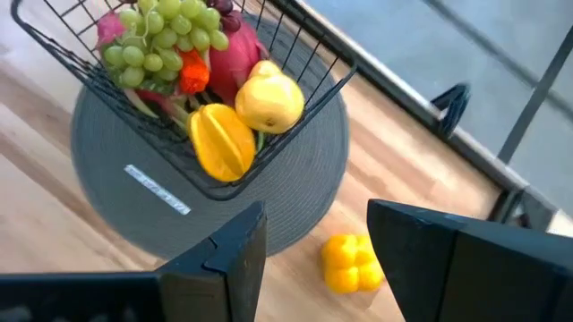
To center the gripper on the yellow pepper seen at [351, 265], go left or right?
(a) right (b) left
(a)
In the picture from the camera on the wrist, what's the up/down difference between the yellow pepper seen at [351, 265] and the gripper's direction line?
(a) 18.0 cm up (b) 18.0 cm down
(b)
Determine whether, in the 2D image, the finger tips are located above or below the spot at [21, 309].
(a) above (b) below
(a)
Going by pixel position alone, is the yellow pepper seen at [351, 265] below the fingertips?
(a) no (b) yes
(b)
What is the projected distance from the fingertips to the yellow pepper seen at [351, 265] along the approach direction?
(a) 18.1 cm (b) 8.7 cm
(a)
